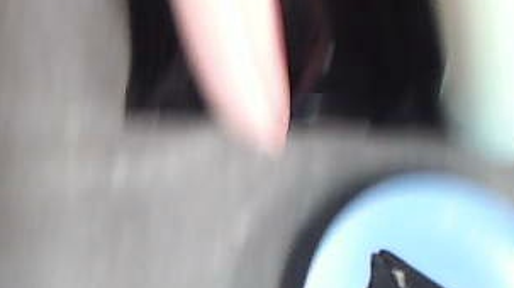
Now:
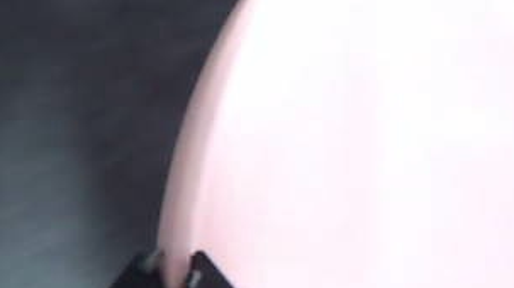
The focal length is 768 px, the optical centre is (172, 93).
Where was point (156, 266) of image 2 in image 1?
on the gripper
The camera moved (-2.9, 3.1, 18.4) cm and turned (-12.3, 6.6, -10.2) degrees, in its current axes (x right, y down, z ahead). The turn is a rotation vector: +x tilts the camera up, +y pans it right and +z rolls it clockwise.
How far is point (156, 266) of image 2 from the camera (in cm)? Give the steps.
In image 1: it moves with the camera, so can't triangulate
Estimated depth: about 11.7 cm
